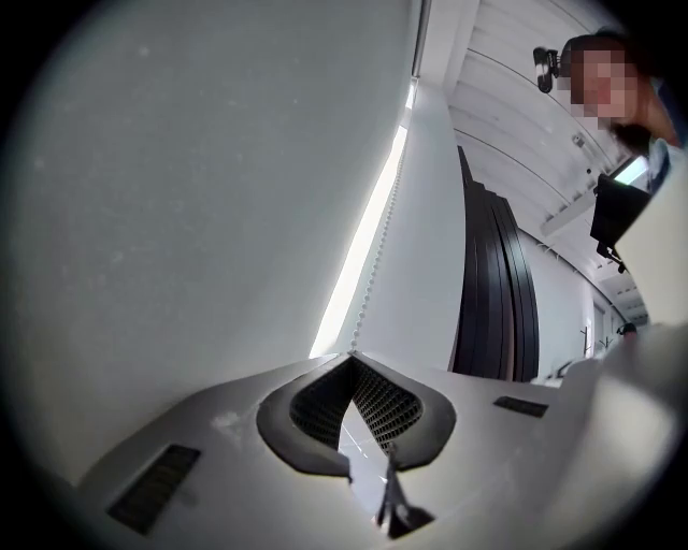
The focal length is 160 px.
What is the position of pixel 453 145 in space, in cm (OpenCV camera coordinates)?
(30.9, -37.9, 35.0)

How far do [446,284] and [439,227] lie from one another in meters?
0.10

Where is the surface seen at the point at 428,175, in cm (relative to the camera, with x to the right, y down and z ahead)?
(17.5, -21.5, 29.9)

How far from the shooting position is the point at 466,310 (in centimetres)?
28.0

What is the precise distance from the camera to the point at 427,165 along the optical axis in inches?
12.18

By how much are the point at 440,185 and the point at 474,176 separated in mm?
1869

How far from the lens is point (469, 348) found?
256mm

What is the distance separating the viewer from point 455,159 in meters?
0.33

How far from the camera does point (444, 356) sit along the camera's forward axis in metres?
0.20

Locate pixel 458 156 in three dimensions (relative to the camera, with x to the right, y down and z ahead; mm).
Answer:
(302, -323, 333)

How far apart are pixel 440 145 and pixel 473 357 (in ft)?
1.74

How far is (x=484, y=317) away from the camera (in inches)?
11.22

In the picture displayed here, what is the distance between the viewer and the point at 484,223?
1.494ft

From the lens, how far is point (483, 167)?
1.24 metres

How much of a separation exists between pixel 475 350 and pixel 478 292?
0.13 metres

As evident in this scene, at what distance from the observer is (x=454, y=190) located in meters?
0.29
